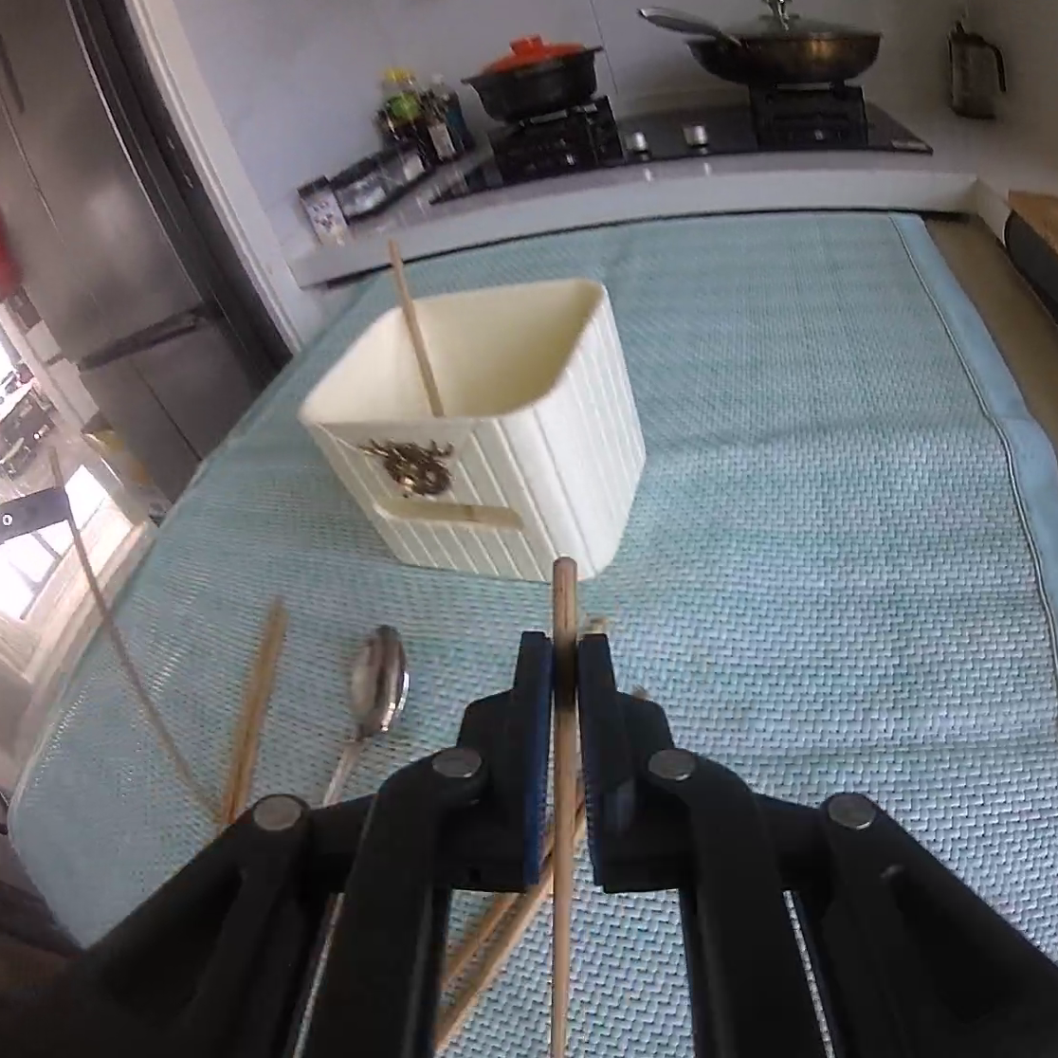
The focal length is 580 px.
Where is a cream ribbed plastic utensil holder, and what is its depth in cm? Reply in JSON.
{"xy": [514, 446], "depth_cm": 25.9}
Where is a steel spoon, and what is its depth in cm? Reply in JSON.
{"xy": [378, 683], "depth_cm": 30.0}
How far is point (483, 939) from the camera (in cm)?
20.2
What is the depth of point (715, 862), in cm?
5.4
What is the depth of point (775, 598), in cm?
29.2
